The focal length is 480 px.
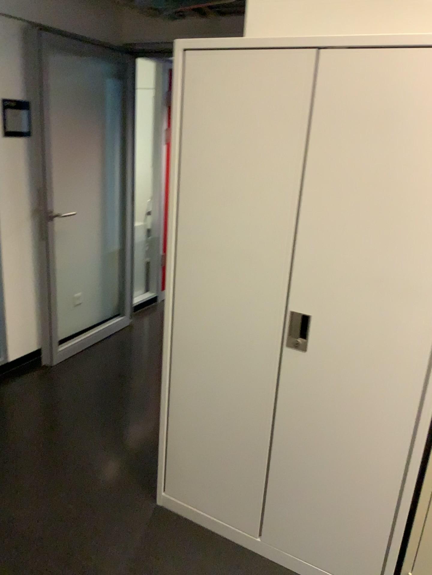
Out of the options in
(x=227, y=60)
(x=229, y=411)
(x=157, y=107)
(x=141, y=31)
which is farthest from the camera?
(x=157, y=107)

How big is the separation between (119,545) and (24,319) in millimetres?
1778

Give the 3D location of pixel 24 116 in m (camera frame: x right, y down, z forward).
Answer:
(-1.13, -0.97, 2.84)

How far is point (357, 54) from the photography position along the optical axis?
134 centimetres

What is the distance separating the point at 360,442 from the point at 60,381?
204 cm

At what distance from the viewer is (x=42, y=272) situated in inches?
123

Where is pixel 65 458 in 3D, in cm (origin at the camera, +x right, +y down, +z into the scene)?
(-74, 87, 236)

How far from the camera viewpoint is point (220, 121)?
1604mm

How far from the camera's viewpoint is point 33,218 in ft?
10.00

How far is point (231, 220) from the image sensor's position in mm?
1669

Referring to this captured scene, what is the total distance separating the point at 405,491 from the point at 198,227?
113 cm

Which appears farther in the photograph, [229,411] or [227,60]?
[229,411]

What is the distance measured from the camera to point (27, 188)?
299 cm

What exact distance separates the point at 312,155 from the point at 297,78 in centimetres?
23

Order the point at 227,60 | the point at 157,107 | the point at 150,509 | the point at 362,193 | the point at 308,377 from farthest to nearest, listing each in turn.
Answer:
the point at 157,107 > the point at 150,509 > the point at 308,377 > the point at 227,60 > the point at 362,193

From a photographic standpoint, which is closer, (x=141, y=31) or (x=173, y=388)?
(x=173, y=388)

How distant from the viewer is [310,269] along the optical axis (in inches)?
61.5

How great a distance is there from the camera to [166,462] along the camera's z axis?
212 cm

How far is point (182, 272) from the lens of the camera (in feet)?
5.94

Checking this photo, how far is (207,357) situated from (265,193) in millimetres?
675

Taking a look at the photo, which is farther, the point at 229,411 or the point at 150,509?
the point at 150,509

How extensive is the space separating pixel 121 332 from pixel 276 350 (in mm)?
2348

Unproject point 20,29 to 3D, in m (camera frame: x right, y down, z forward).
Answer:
(-1.09, -1.41, 2.68)
